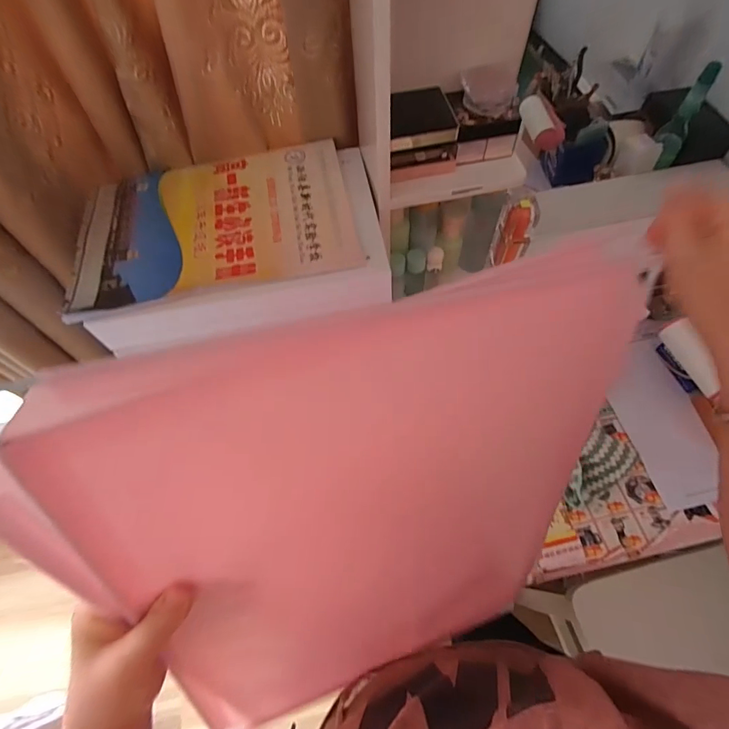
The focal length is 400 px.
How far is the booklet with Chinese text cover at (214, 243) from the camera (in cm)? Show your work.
Edges: (77, 257), (351, 204)
Real span: about 28.9 cm
Apparent span = sqrt((351 - 77)^2 + (257 - 204)^2) = 279 px
Distance = focal length * real span / apparent span = 400 * 28.9 / 279 = 41.4 cm
